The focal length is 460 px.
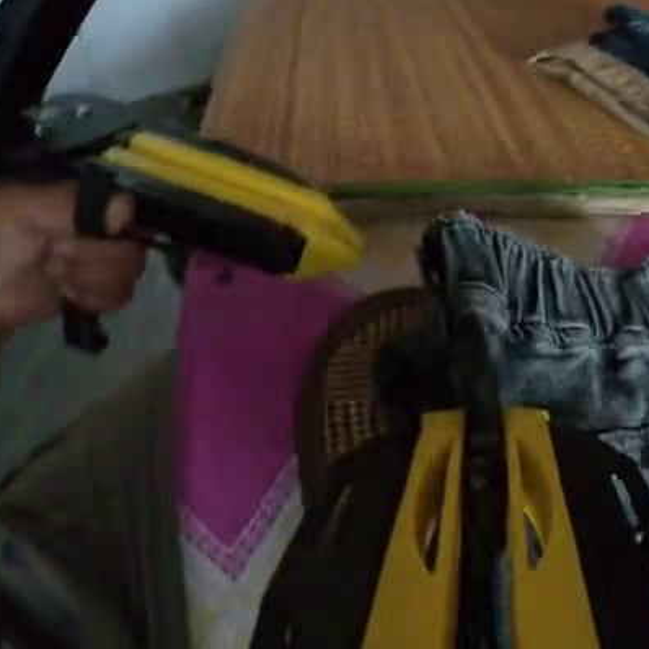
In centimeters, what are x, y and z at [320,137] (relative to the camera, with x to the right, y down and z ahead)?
(-1.1, -16.4, 40.6)

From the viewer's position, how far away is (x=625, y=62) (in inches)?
16.02

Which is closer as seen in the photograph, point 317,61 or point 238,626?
point 238,626

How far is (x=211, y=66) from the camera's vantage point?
6.317 feet

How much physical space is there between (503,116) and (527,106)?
0.124 feet

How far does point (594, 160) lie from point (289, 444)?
35.4 cm

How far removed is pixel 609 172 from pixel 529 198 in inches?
3.96

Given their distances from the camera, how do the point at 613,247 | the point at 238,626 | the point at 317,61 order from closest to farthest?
the point at 238,626, the point at 613,247, the point at 317,61

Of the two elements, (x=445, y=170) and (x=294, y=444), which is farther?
(x=445, y=170)

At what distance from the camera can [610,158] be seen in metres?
0.364

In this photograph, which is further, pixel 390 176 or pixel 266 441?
pixel 390 176

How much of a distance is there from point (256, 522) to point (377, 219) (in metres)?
0.224

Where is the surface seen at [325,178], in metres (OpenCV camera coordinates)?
(-0.004, -0.116, 0.372)

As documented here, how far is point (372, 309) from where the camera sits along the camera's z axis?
0.294m

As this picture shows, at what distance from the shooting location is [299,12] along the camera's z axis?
611 mm

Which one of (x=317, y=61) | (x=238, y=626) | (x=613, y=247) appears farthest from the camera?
(x=317, y=61)

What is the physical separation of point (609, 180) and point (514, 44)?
282 mm

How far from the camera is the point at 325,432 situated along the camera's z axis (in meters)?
0.255

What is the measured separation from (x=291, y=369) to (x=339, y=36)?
0.462 m

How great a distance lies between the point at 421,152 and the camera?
0.380 metres

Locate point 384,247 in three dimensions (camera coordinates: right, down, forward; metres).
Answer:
(0.040, -0.055, 0.328)

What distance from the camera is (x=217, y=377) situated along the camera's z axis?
29.7 cm

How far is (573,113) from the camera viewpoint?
1.343 feet
